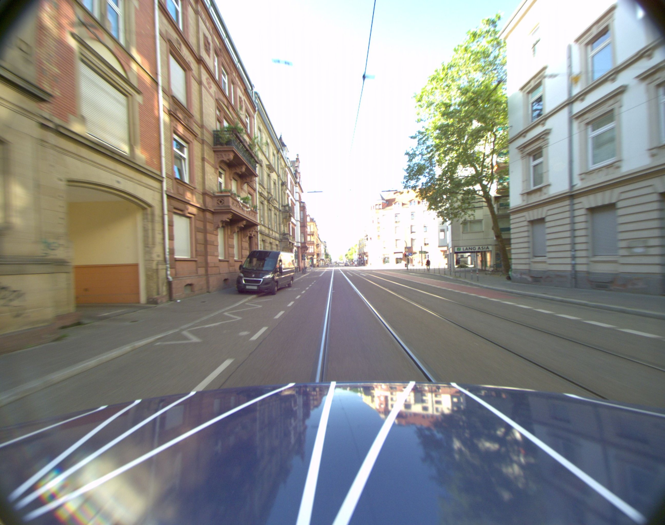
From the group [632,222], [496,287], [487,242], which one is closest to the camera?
[632,222]

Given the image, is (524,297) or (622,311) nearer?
(622,311)

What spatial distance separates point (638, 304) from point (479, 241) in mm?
22054

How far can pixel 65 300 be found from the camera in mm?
5989

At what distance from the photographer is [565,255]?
432 inches

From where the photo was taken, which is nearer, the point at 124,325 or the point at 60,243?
the point at 60,243

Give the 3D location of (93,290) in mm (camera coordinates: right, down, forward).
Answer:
(-9460, 997, 9182)

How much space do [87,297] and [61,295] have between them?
169 inches

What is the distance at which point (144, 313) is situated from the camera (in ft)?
27.2

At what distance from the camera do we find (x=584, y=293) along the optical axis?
973 centimetres

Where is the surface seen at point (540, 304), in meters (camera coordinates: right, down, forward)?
(7.61, 1.44, 8.61)

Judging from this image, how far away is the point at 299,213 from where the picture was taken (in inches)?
1755

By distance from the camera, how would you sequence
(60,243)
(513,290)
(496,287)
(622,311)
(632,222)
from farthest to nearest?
(496,287) > (513,290) > (632,222) > (622,311) > (60,243)

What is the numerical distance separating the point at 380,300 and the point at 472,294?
5.08 m

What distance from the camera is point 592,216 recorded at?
33.0 ft

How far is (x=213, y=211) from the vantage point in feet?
42.1

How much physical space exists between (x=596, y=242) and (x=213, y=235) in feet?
60.0

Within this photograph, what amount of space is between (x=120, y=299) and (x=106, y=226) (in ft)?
9.52

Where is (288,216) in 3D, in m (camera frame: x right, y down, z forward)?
(-6.08, -6.50, 31.23)

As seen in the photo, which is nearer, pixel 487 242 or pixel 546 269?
pixel 546 269

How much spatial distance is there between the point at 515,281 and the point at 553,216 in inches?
163

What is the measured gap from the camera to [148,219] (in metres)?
8.99

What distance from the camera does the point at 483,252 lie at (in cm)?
3355
